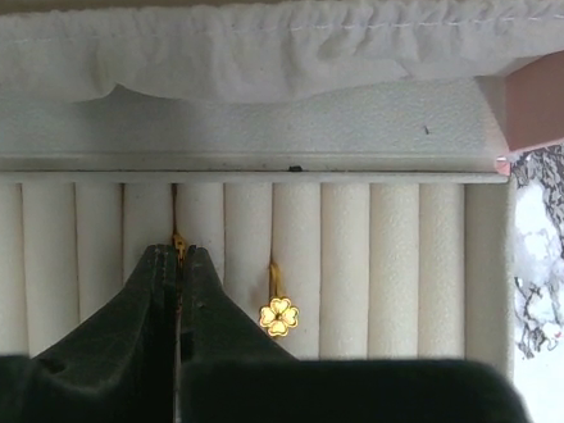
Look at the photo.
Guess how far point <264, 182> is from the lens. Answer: 15.0 centimetres.
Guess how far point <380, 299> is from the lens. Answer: 15.9 centimetres.
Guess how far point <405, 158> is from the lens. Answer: 14.2 centimetres.
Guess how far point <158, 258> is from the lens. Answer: 12.8 centimetres.
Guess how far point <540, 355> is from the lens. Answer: 24.2 centimetres.
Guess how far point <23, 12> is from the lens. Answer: 8.4 centimetres.
